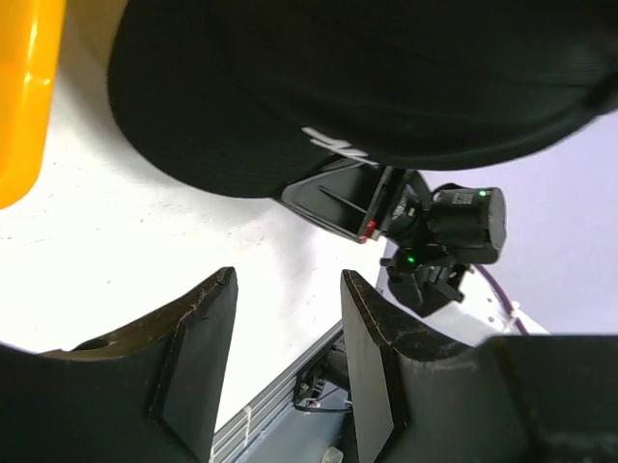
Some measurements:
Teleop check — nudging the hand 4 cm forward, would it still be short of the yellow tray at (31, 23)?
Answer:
Yes.
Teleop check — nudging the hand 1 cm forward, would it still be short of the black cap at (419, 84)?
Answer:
Yes.
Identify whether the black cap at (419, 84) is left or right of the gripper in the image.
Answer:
Right.
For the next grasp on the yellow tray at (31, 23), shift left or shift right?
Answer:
Left.
